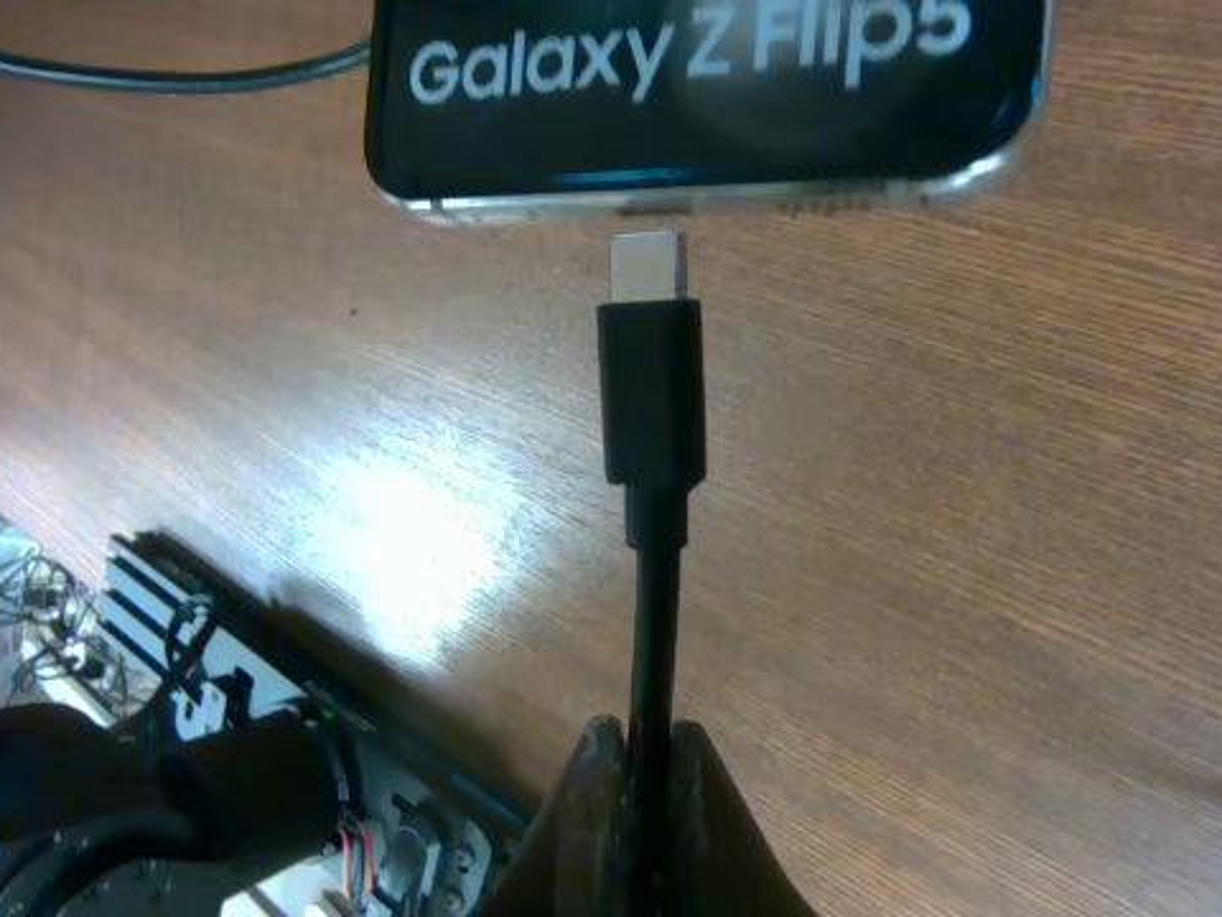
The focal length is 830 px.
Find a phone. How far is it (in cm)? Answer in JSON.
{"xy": [558, 105], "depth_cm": 7.9}
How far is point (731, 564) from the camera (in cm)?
28.6
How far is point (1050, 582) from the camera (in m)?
0.24
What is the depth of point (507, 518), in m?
0.34
